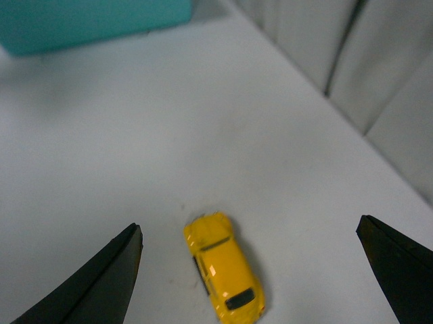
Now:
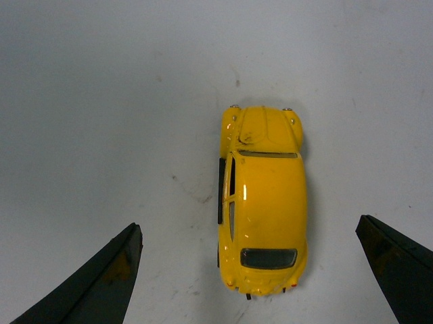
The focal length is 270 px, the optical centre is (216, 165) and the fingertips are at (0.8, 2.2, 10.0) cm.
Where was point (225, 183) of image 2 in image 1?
[201, 271]
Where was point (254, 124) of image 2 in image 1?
[202, 230]
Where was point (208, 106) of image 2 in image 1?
[172, 229]
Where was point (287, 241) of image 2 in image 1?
[245, 284]
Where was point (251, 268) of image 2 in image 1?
[234, 309]
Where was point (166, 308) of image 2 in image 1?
out of view
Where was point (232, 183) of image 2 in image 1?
[204, 268]
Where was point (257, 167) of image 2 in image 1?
[213, 253]
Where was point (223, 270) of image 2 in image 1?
[222, 320]
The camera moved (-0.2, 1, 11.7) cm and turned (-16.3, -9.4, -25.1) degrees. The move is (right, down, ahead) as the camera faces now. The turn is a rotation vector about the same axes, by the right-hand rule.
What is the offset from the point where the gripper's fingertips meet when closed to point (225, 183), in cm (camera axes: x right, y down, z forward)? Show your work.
Same point in image 1: (201, 271)
Lens distortion: small
Without the rotation = (201, 271) rotated by (16.3, 9.4, 25.1) degrees = (219, 185)
Disparity in x = 219 - 225 = -6 px, too small to triangulate
Depth by eye ~ 13.7 cm
Right of the camera = (x - centre x) * depth / focal length = (225 - 216) * 13.7 / 270 = 0.5 cm
Down from the camera = (y - centre y) * depth / focal length = (183 - 165) * 13.7 / 270 = 0.9 cm
Offset = (right, down, depth) - fingertips = (0.5, 0.9, 13.7) - (0.8, 2.2, 10.0) = (-0.3, -1.3, 3.7) cm
Between the fingers? no
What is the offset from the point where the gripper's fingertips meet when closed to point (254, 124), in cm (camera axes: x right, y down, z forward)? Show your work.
Same point in image 1: (202, 230)
Lens distortion: small, but there's too little parallax to triangulate reliably
Depth by eye ~ 13.9 cm
Right of the camera = (x - centre x) * depth / focal length = (254 - 216) * 13.9 / 270 = 2.0 cm
Down from the camera = (y - centre y) * depth / focal length = (124 - 165) * 13.9 / 270 = -2.1 cm
Offset = (right, down, depth) - fingertips = (2.0, -2.1, 13.9) - (0.8, 2.2, 10.0) = (1.2, -4.3, 3.9) cm
Between the fingers? no
